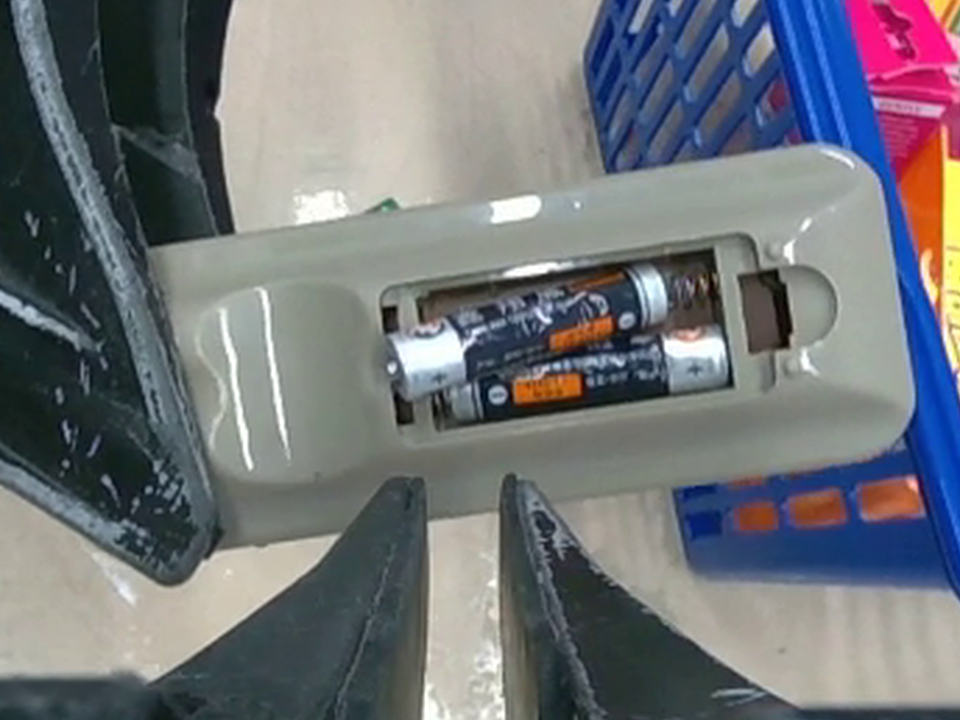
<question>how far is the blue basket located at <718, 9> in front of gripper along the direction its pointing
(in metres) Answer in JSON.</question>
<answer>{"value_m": 0.211}</answer>
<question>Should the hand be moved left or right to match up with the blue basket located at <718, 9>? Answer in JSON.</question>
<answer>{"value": "right"}</answer>
